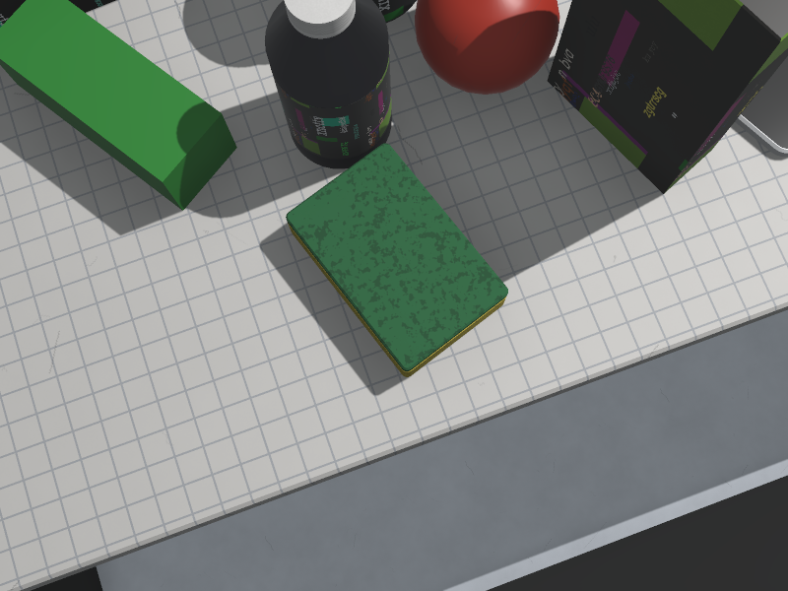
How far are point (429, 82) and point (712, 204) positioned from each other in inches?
6.63

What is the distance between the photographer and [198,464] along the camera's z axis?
1.644 ft

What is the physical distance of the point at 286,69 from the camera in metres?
0.443

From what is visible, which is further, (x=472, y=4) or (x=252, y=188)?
(x=252, y=188)

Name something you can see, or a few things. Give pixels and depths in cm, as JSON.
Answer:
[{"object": "sponge", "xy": [397, 259], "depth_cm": 49.7}]

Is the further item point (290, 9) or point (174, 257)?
point (174, 257)

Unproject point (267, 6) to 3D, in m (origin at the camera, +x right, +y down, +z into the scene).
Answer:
(-0.072, -0.165, 0.560)

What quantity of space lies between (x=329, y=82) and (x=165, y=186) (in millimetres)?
110

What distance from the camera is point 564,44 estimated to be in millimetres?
499

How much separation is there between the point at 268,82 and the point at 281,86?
9.4cm

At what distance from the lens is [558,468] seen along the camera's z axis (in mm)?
1411

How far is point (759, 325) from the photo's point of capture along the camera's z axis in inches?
57.25

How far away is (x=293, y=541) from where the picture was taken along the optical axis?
1393 millimetres

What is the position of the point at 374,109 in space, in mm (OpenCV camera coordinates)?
(-9, -92, 483)

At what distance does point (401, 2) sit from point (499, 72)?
79 millimetres

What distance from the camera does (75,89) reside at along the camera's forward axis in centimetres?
50.0

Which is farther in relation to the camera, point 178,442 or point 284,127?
point 284,127

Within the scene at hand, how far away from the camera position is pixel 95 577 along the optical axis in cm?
136.8
